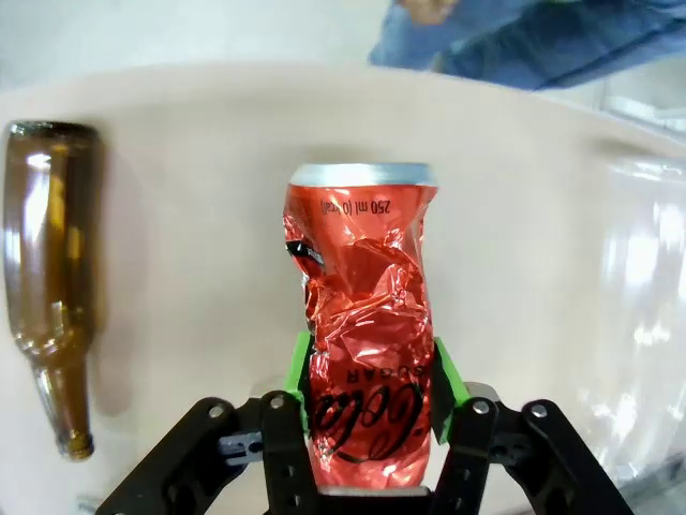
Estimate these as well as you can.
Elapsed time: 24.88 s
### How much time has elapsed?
The elapsed time is 24.88 s.

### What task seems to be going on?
The gripper seems to be picking up a crushed drink can, perhaps to sort recyclables.

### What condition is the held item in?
It is crumpled and dented.

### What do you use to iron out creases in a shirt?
A clothes iron

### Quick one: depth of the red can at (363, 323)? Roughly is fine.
Close to 126 millimeters.

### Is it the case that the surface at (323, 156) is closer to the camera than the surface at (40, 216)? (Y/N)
N

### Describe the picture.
A black gripper with green pads holds a crushed red cola can over a pale surface, with a brown glass bottle on the left, a clear shiny item on the right and someone in blue jeans in the background.

